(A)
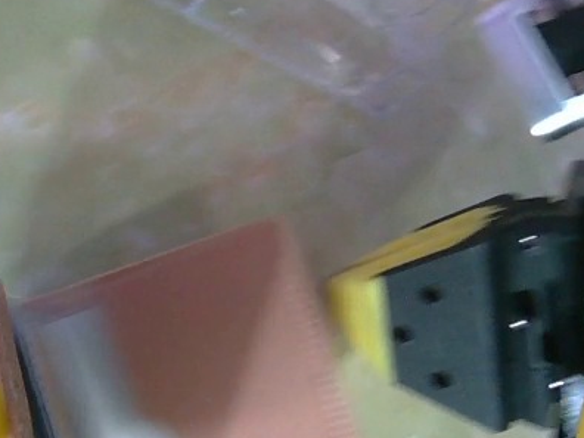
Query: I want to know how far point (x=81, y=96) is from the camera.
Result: 192 mm
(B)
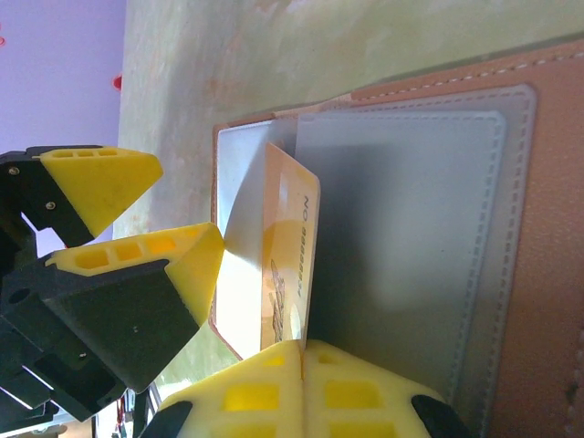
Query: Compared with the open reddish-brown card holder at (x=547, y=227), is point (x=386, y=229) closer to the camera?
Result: No
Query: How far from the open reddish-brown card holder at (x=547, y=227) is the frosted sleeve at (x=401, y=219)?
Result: 30 mm
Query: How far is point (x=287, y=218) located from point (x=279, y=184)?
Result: 15 mm
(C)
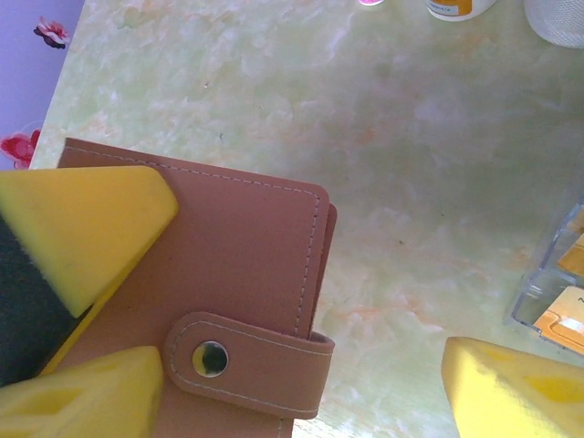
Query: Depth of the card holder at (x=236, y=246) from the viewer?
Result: 99 mm
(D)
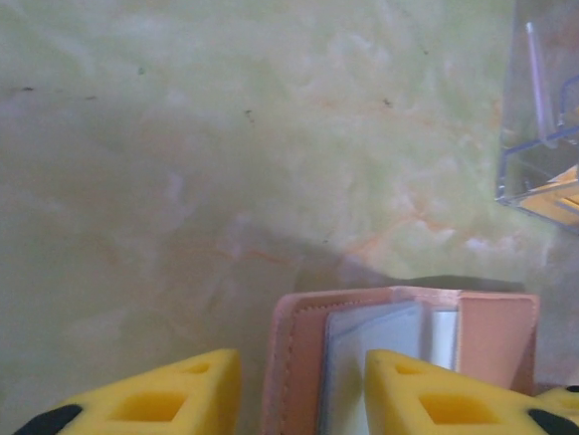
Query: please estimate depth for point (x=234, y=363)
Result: 86 mm
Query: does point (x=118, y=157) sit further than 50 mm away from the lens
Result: Yes
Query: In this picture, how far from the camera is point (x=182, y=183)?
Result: 98 mm
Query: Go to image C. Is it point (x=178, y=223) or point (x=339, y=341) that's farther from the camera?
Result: Point (x=339, y=341)
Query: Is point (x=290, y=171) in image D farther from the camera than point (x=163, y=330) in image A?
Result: No
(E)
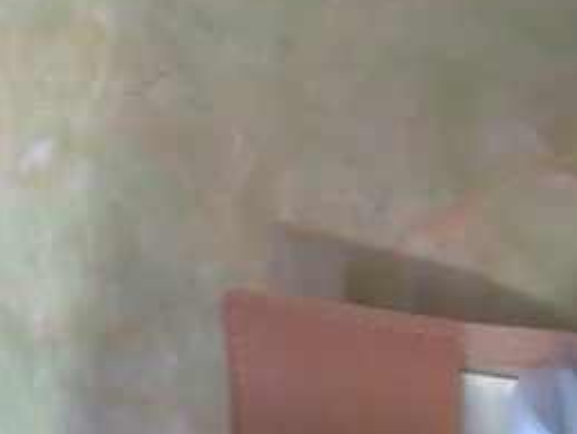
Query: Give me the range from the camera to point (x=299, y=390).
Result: 186 mm
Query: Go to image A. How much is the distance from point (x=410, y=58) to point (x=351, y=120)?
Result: 61 mm
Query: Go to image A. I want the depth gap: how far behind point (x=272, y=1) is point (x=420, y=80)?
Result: 43 mm
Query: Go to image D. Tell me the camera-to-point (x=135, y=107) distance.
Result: 93 mm
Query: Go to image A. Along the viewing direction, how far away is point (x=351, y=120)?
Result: 257 mm
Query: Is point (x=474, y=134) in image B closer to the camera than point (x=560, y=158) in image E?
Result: Yes
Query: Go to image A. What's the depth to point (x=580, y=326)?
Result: 153 mm
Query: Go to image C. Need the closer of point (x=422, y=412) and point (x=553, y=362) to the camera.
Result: Point (x=553, y=362)
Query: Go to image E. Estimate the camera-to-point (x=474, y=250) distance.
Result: 157 mm
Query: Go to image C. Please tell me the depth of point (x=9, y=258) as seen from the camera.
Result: 69 mm
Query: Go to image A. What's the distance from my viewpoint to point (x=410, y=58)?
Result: 291 mm
